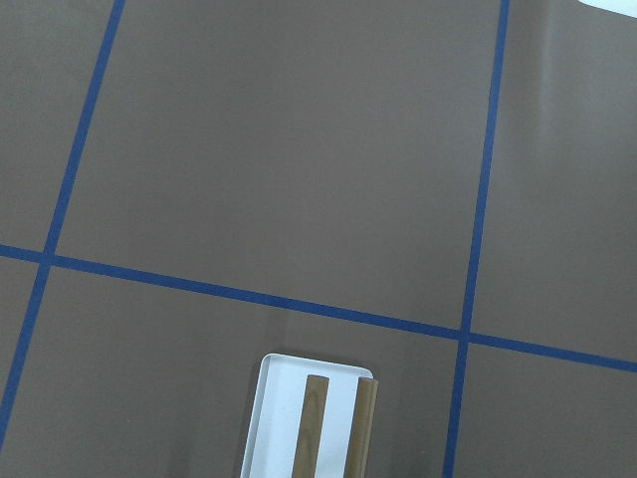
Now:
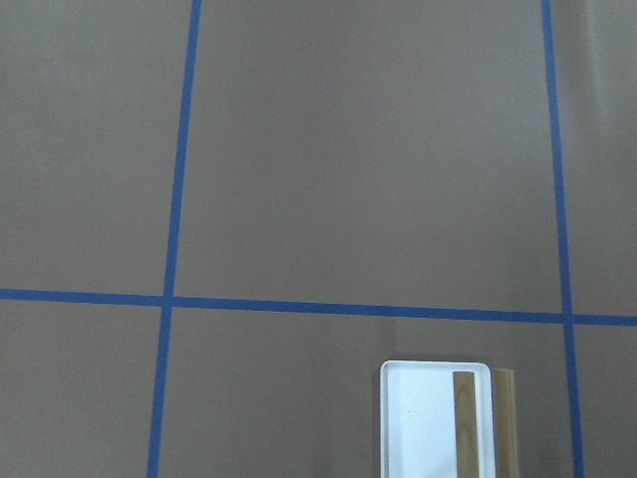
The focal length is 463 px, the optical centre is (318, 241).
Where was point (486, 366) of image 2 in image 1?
[369, 373]
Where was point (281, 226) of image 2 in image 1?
[184, 197]
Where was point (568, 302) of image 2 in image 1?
[468, 319]
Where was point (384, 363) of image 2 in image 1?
[267, 356]
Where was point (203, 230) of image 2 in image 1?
[99, 189]
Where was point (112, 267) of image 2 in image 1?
out of view
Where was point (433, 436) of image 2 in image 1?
hidden
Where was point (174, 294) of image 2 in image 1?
[56, 252]
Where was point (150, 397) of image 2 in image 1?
[12, 356]
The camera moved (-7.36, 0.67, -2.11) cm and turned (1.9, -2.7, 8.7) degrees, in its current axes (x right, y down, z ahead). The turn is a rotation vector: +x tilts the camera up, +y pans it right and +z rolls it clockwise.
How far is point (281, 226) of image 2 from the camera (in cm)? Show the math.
Same point in image 1: (184, 197)
Lens distortion: small
With the camera's turn undone = (184, 197) rotated by (-1.9, 2.7, -8.7) degrees = (204, 232)
Parallax in x = 204 − 281 = -77 px
Pixels from centre = 204 − 318 = -114 px
Depth = (focal length × move right − pixels from centre × move ahead) / parallax = (463 × (-7.36) − (-114) × (-2.11)) / (-77) = (-3407.68 − 240.54) / (-77) = -3648.22 / (-77) = 47.4 cm
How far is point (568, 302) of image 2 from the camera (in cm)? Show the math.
Same point in image 1: (468, 319)
Lens distortion: small
With the camera's turn undone = (468, 319) rotated by (-1.9, 2.7, -8.7) degrees = (505, 310)
Parallax in x = 505 − 568 = -63 px
Pixels from centre = 505 − 318 = 187 px
Depth = (focal length × move right − pixels from centre × move ahead) / parallax = (463 × (-7.36) − 187 × (-2.11)) / (-63) = (-3407.68 − (-394.57)) / (-63) = -3013.11 / (-63) = 47.8 cm
